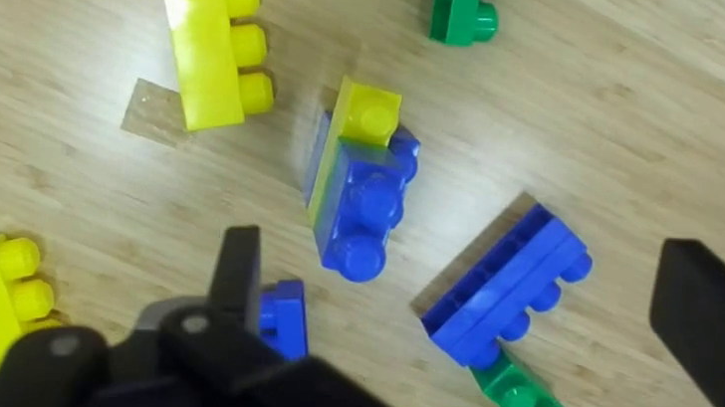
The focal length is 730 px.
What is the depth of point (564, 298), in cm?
56.7
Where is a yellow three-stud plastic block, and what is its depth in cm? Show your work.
Pixel: (218, 48)
Endpoints: (175, 56), (265, 41)
Span in the image = √((265 - 175)² + (56 - 41)²) = 91 px
Physical span ≈ 5.7 cm
Depth = focal length · physical span / span in the image = 730 · 5.7 / 91 = 45.7 cm
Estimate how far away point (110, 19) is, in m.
0.475
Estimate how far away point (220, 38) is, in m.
0.458
